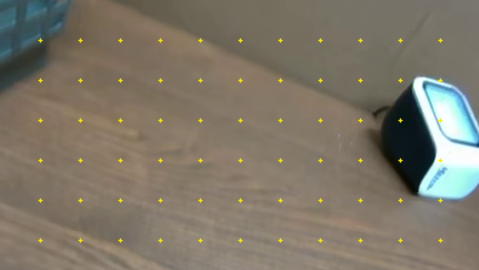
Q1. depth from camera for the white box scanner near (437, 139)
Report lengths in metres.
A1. 0.417 meters

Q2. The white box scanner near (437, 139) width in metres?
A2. 0.113 meters

